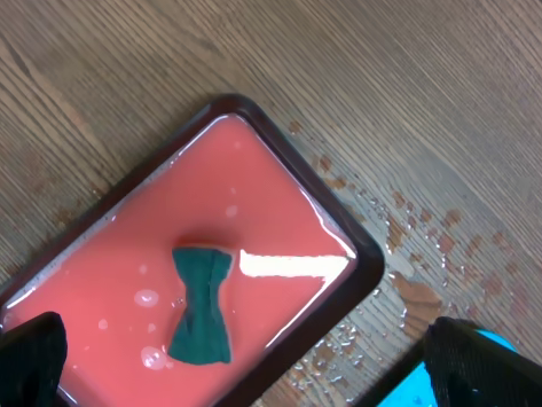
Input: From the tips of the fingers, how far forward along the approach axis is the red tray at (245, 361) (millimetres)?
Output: 148 millimetres
